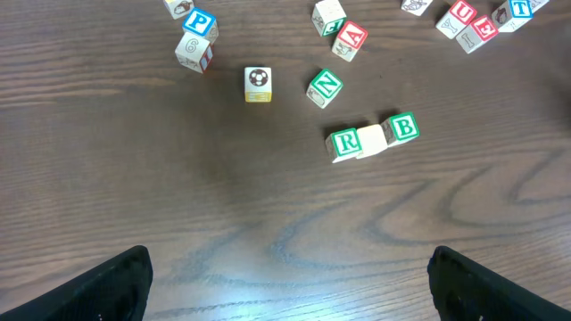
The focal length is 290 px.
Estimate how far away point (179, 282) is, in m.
0.304
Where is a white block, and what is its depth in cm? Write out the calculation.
Location: (193, 52)
Opposite edges: (187, 67), (201, 37)
Size in the image = √((201 - 187)² + (67 - 37)²) = 33 px
Physical size ≈ 3.8 cm
Distance from the camera = focal length · physical size / size in the image = 290 · 3.8 / 33 = 33.4 cm
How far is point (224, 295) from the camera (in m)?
0.306
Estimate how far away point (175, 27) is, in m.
0.360
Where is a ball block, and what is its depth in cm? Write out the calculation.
Location: (256, 74)
Opposite edges: (258, 67), (258, 102)
Size in the image = 102 - 67 = 35 px
Physical size ≈ 3.9 cm
Distance from the camera = focal length · physical size / size in the image = 290 · 3.9 / 35 = 32.3 cm
